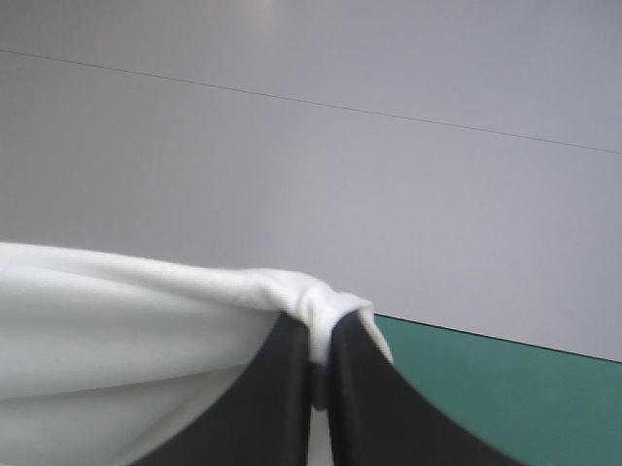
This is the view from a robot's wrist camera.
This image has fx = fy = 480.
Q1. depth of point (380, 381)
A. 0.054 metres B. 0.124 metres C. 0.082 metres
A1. C.

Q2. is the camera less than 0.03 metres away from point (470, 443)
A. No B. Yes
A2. A.

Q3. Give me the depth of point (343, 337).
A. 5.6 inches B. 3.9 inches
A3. B.

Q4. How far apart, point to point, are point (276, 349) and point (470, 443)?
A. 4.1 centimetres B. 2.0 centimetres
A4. A.

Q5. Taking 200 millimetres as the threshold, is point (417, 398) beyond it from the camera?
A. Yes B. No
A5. B.

